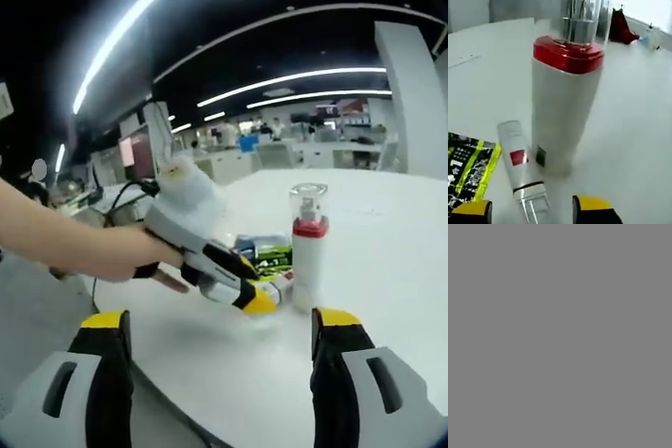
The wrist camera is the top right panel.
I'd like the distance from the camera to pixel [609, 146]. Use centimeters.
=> Estimated at 20.3 cm.
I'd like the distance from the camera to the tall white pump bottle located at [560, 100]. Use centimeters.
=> Estimated at 9.4 cm.
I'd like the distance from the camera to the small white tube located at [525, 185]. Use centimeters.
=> Estimated at 11.8 cm.
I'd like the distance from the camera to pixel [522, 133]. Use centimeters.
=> Estimated at 16.2 cm.
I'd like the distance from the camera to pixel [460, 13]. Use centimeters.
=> Estimated at 179.8 cm.
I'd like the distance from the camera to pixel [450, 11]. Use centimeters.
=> Estimated at 164.0 cm.
